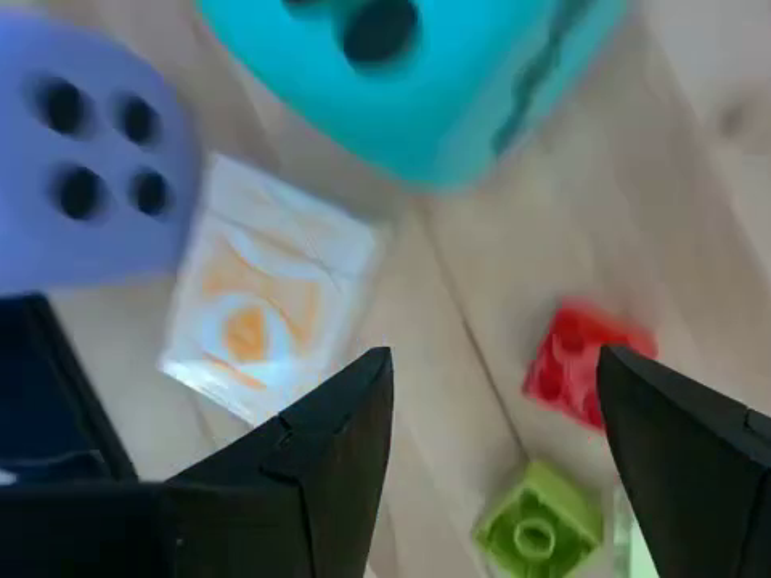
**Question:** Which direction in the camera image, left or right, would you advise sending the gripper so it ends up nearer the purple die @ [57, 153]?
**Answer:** left

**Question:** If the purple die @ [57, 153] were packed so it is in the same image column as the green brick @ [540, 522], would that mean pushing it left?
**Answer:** no

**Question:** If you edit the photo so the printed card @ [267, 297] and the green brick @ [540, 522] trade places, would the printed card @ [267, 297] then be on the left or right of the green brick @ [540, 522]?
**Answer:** right

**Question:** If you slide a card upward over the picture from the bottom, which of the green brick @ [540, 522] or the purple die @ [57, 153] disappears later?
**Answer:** the purple die

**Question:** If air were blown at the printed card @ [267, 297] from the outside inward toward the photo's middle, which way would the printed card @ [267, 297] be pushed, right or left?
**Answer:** right

